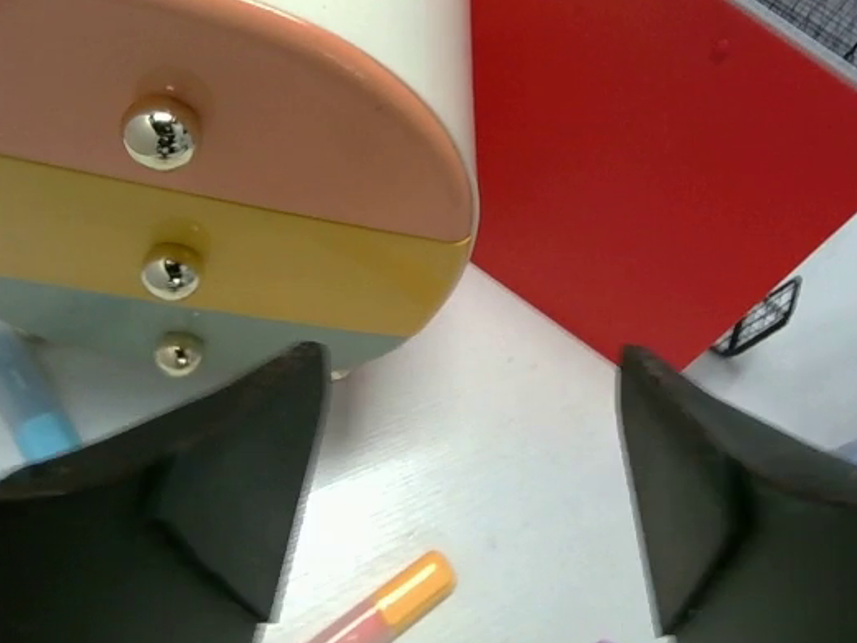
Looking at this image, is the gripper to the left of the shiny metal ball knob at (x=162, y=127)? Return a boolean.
False
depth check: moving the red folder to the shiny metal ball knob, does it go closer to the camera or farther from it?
Closer.
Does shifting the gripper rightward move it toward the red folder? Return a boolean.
True
